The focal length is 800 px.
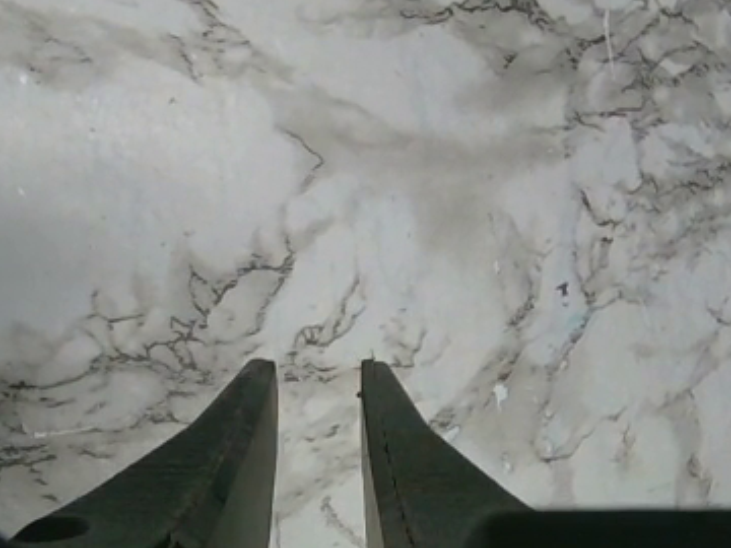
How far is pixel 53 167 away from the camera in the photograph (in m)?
0.170

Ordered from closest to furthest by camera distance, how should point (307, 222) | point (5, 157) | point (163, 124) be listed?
point (5, 157)
point (163, 124)
point (307, 222)

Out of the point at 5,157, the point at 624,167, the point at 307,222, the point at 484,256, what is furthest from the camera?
the point at 624,167

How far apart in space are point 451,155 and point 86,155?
0.377 feet

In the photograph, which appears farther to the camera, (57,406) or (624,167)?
(624,167)

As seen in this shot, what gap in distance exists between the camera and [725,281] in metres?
0.370

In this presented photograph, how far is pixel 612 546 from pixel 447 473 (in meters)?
0.059

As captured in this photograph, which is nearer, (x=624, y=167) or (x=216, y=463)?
(x=216, y=463)

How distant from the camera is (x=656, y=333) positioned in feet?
1.100

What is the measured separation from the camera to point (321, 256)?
218mm

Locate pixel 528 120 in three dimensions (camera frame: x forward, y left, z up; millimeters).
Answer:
(268, -55, 52)

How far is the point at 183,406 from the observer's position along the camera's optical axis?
19.5cm

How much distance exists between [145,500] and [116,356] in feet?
0.347

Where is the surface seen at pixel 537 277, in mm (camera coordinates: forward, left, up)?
(280, -60, -1)

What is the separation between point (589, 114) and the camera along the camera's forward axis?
11.43 inches

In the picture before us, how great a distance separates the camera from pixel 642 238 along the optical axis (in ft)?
1.054

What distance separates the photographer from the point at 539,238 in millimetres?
278

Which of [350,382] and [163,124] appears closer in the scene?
[163,124]

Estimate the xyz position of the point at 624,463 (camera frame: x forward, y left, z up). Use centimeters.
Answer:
(32.8, -10.7, -7.8)

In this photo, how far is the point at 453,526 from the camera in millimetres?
75

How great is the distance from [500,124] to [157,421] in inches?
5.65

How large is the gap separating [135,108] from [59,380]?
0.063 m
